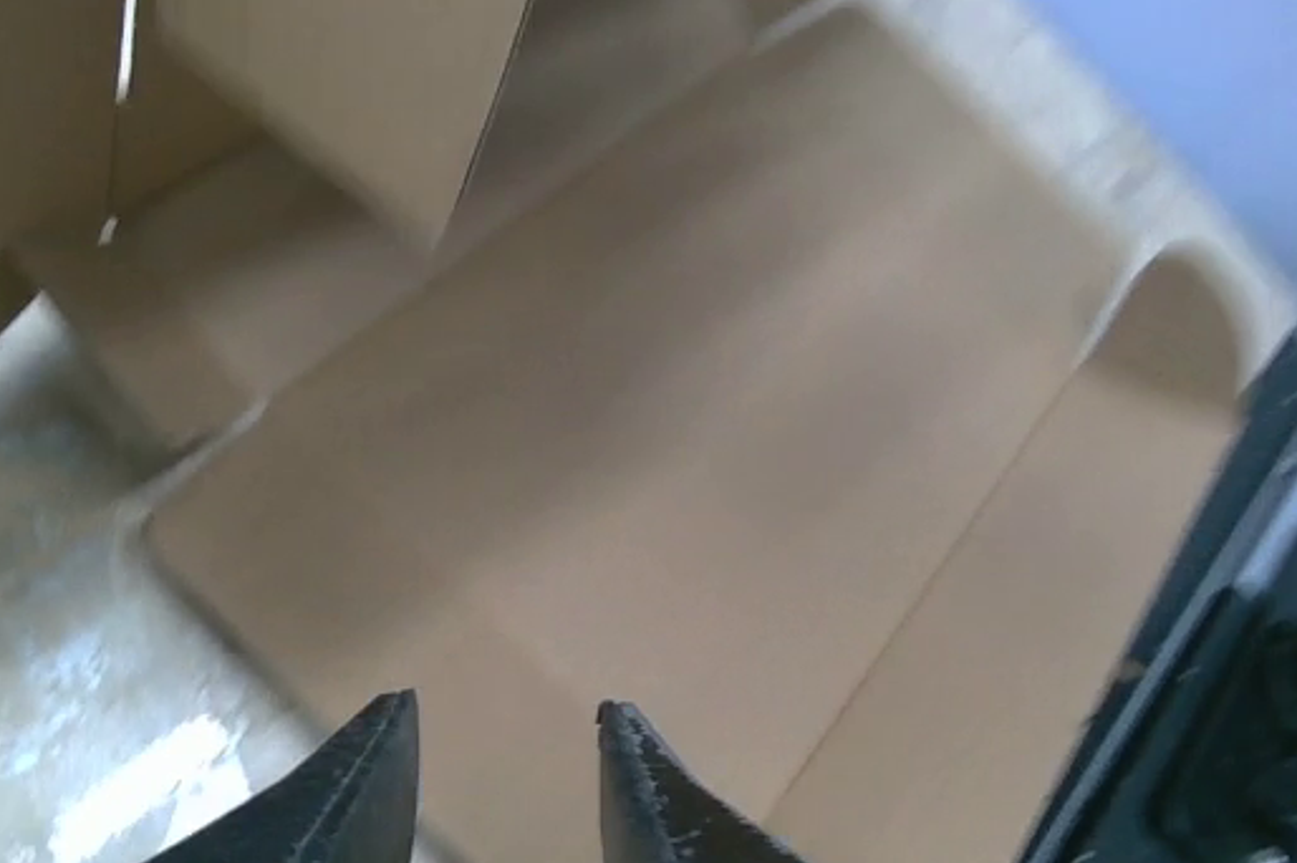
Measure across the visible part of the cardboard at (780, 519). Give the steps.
True size ~ 25.3 cm
Edges: (493, 239), (1045, 778)
Size in the image = sqrt((1045 - 493)**2 + (778 - 239)**2) = 772 px
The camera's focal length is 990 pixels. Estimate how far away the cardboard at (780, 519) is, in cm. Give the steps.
Depth = focal length * true size / size in the image = 990 * 25.3 / 772 = 32.4 cm
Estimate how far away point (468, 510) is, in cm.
28.3
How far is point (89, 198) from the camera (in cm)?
24.5
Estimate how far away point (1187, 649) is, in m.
0.38
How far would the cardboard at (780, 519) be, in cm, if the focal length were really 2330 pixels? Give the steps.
Depth = focal length * true size / size in the image = 2330 * 25.3 / 772 = 76.4 cm
